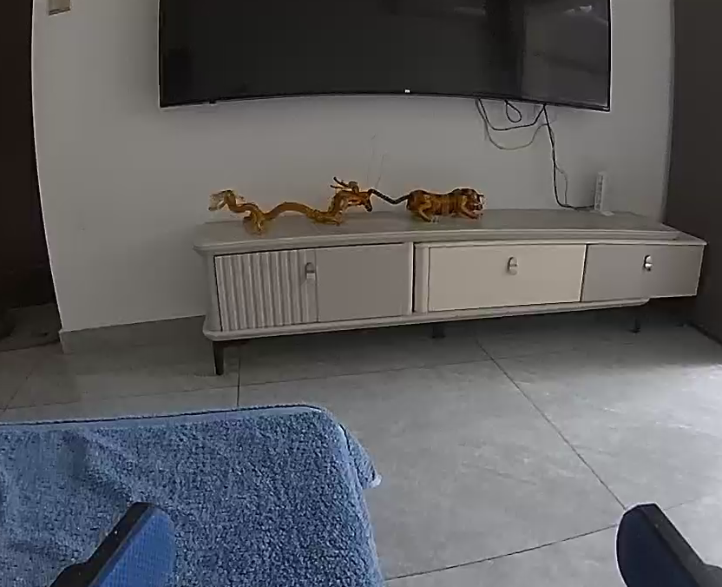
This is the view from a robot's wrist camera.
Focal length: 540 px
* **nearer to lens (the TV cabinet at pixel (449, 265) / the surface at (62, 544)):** surface at (62, 544)
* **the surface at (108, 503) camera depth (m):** 0.37
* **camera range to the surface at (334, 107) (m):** 1.66
